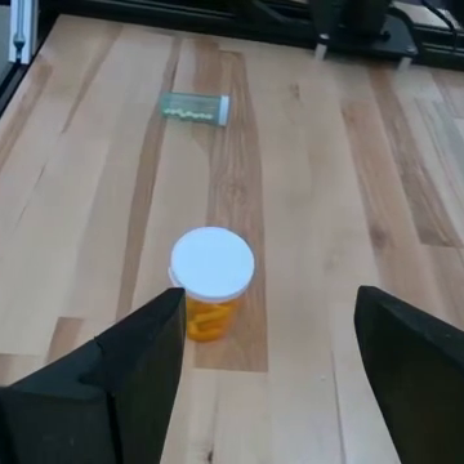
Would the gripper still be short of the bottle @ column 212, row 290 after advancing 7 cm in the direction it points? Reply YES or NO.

YES.

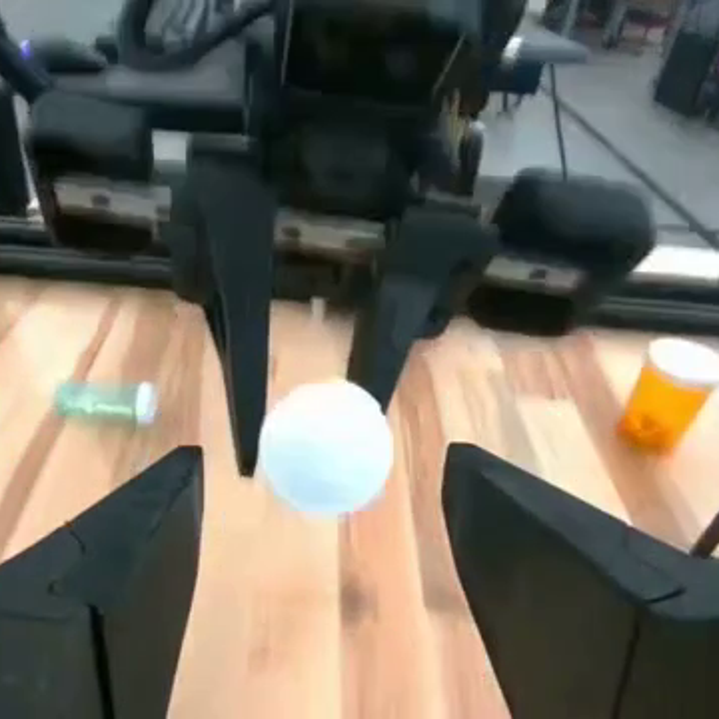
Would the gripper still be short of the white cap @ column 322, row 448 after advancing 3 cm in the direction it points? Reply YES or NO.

NO.

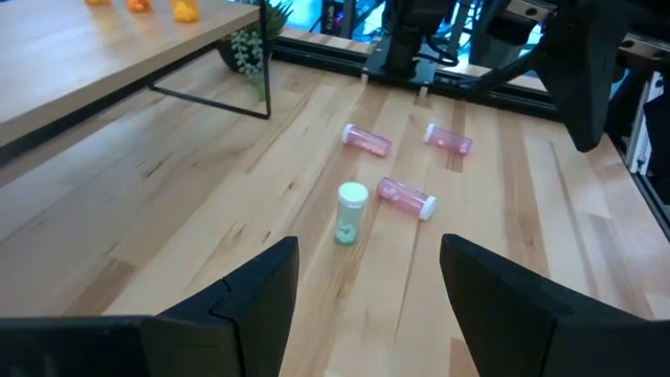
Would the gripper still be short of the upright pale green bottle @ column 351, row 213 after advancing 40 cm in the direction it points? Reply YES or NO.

NO.

